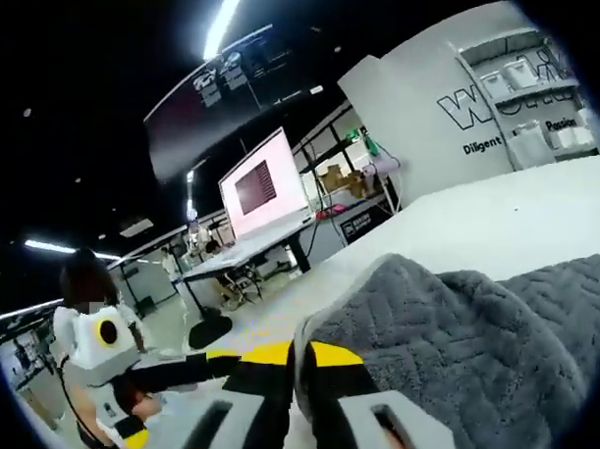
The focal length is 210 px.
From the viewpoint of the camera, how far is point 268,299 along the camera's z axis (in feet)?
1.469

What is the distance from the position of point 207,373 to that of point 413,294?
204mm

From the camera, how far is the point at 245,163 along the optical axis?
0.604 metres

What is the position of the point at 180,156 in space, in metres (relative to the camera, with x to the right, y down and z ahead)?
(-0.405, -0.241, 0.594)

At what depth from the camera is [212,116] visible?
528 millimetres

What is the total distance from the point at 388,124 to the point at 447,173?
97.9cm

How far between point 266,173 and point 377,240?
14.20 inches

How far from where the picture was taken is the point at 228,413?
4.3 cm

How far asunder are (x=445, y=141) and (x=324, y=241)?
1967 millimetres

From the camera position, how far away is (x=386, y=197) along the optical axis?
2.516 metres

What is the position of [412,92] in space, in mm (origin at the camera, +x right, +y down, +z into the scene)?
(1388, -1700, 1918)

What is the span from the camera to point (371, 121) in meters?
2.451

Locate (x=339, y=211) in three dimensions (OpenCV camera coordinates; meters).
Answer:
(0.439, -0.151, 2.293)

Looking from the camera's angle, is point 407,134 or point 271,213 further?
point 407,134

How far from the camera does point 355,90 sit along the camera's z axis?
7.883 ft

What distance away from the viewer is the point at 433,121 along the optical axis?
6.227 feet

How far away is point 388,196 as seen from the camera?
238.5cm

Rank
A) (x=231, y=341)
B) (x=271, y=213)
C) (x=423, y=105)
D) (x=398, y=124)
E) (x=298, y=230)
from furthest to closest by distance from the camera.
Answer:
(x=398, y=124)
(x=423, y=105)
(x=271, y=213)
(x=298, y=230)
(x=231, y=341)

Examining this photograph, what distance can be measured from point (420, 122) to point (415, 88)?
460 millimetres

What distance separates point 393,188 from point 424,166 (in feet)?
1.849

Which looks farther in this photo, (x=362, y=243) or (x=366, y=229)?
(x=366, y=229)

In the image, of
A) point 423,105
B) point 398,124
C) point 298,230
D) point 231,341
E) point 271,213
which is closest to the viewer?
point 231,341
